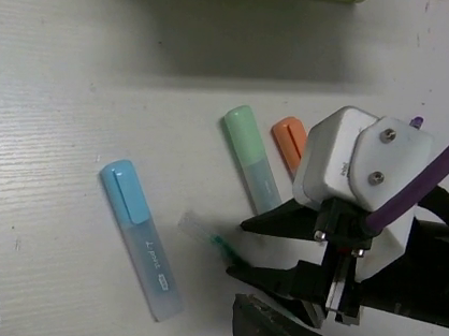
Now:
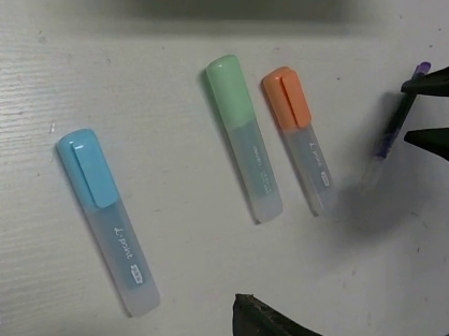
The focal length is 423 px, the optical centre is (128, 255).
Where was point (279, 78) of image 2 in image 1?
[287, 126]
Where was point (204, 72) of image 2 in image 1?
[223, 119]
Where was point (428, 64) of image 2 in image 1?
[420, 119]
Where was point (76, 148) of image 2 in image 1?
[117, 175]
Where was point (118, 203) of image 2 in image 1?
[149, 221]
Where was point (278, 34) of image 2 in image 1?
[285, 90]
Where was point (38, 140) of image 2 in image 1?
[86, 167]
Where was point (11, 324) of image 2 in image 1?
[56, 318]
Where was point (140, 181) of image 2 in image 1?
[167, 205]
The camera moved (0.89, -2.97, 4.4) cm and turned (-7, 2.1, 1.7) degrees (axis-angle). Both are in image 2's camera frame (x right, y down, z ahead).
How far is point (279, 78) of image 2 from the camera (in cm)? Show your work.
In image 1: (287, 126)
Lens distortion: small
Corrected for the turn = (287, 126) rotated by (7, -2.1, -1.7) degrees = (272, 64)
Disparity in y = 64 - 78 = -14 px
Pixels from centre = 64 - 255 = -191 px
Depth = (focal length * move down - pixels from centre * move ahead) / disparity = (423 * (-2.97) - (-191) * 4.4) / (-14) = (-1256.31 - (-840.4)) / (-14) = -415.91 / (-14) = 29.7 cm
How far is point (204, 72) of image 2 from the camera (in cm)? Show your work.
In image 1: (223, 119)
Lens distortion: small
Corrected for the turn = (223, 119) rotated by (7, -2.1, -1.7) degrees = (206, 58)
Disparity in y = 58 - 72 = -14 px
Pixels from centre = 58 - 255 = -197 px
Depth = (focal length * move down - pixels from centre * move ahead) / disparity = (423 * (-2.97) - (-197) * 4.4) / (-14) = (-1256.31 - (-866.8)) / (-14) = -389.51 / (-14) = 27.8 cm
